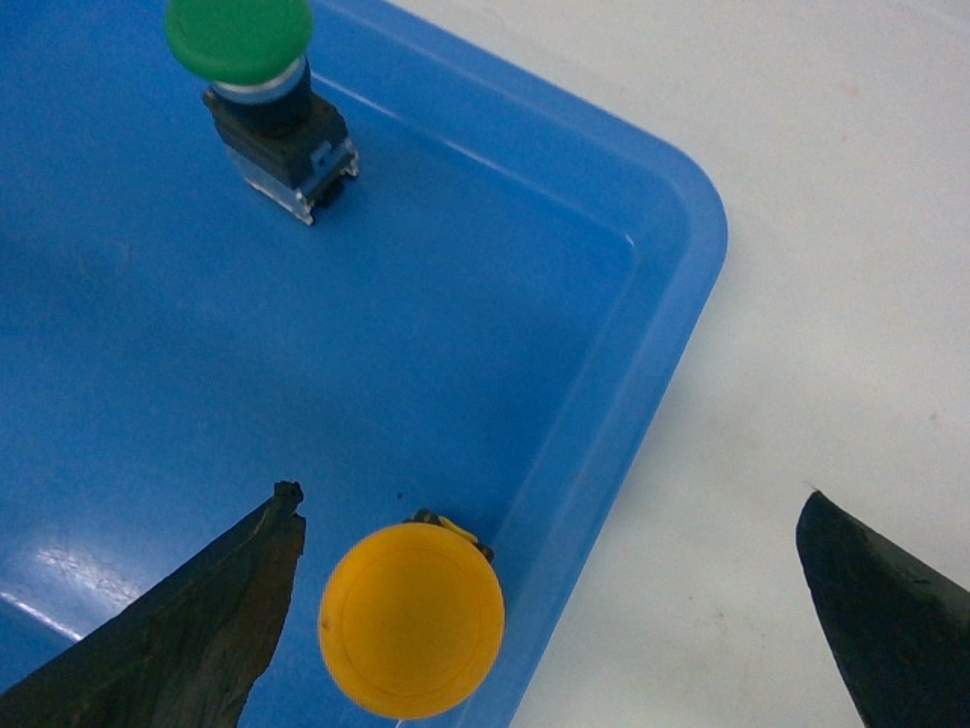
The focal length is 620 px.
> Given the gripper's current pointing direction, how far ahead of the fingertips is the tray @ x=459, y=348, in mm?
Roughly 118 millimeters ahead of the tips.
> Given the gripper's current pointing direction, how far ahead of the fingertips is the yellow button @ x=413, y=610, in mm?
Roughly 7 millimeters ahead of the tips.
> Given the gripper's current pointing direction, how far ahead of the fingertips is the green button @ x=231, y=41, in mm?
Roughly 103 millimeters ahead of the tips.
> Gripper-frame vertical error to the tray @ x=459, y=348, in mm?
For the arm to point straight at the tray @ x=459, y=348, its up/down shift in the gripper's frame is 27 millimeters down.
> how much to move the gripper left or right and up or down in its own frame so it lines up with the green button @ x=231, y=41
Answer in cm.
In the gripper's own frame, pointing the fingers straight at the green button @ x=231, y=41 calls for a shift of 8 centimeters left and 7 centimeters up.
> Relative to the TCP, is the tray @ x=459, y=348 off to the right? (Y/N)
N
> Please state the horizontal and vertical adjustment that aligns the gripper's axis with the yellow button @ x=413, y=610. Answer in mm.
Move the gripper 25 millimeters left and 30 millimeters down.
